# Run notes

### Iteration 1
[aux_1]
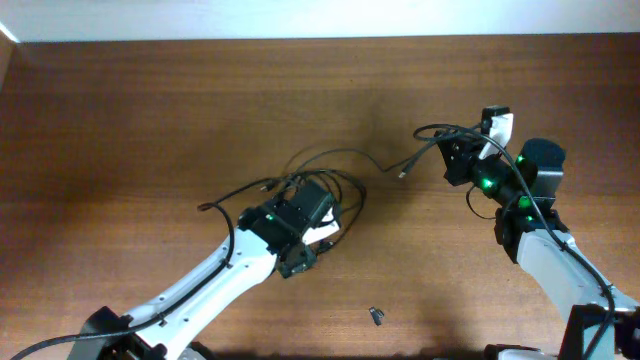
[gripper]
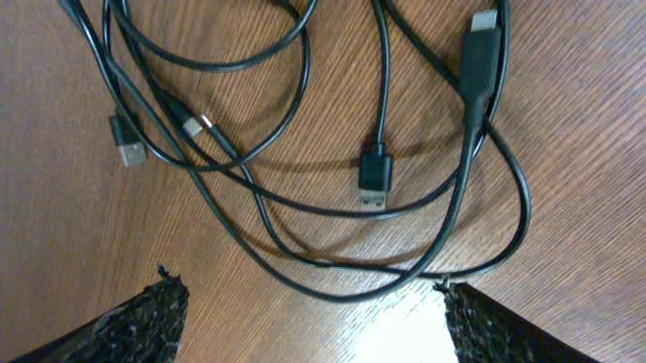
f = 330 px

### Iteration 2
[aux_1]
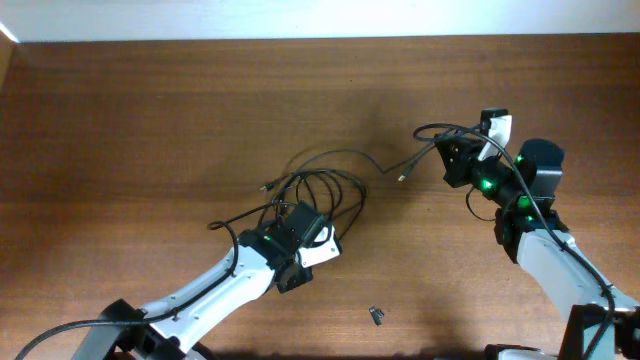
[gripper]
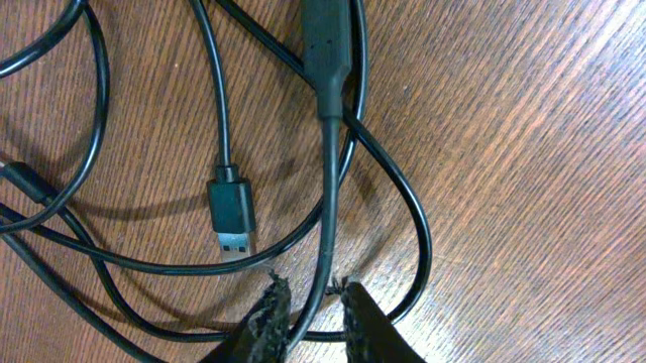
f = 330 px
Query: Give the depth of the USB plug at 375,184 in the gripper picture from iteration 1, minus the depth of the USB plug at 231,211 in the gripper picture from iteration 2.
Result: 1.6 in
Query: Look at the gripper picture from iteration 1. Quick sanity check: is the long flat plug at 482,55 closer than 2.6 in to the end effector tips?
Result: no
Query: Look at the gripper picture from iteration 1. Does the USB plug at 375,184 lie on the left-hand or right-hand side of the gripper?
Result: right
